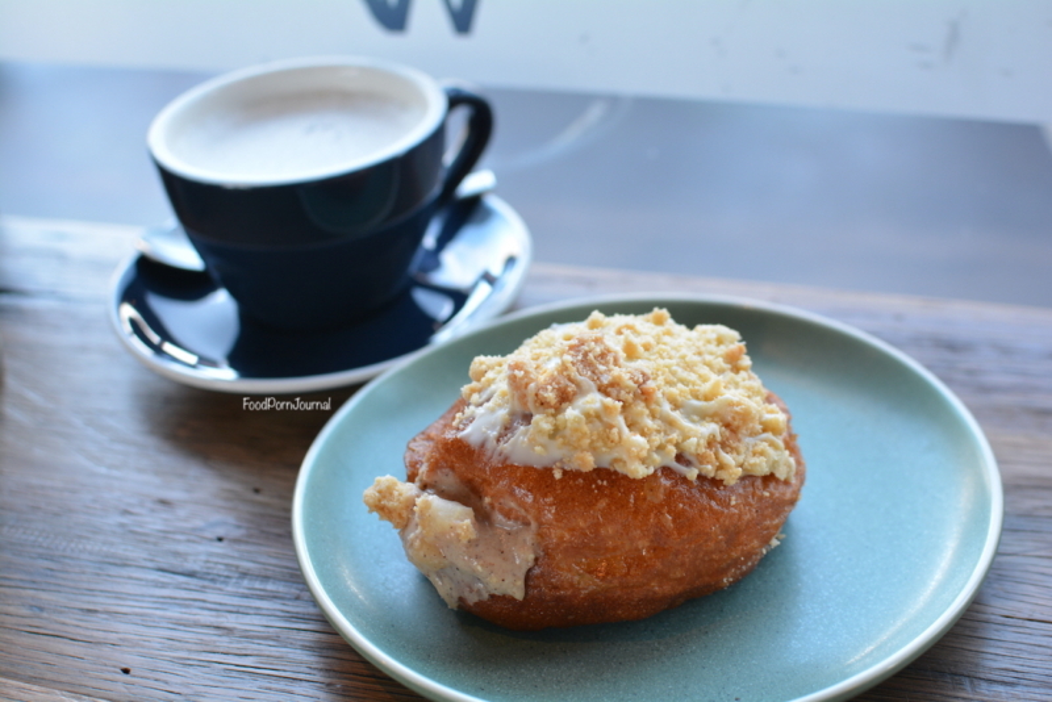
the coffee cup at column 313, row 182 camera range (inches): 16.7
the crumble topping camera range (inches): 13.8
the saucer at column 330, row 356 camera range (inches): 17.7
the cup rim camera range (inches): 19.2
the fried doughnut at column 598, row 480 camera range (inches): 13.7
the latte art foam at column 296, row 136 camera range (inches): 18.4
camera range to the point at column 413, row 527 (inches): 13.9
